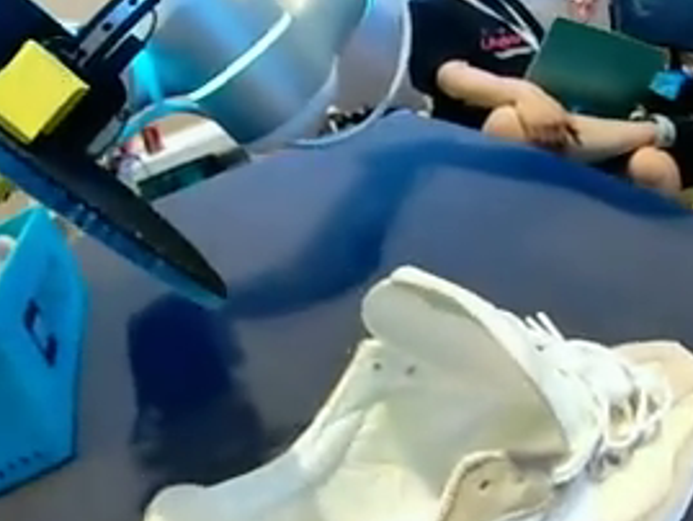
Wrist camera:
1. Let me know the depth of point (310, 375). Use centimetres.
Roughly 40.3 centimetres.
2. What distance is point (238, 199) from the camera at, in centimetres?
Roughly 83.2 centimetres.
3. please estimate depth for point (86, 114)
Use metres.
Roughly 0.220 metres.
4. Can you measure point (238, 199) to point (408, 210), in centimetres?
Roughly 30.8 centimetres.
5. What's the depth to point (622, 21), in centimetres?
Roughly 223.8 centimetres.
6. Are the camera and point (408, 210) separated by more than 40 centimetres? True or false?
True.
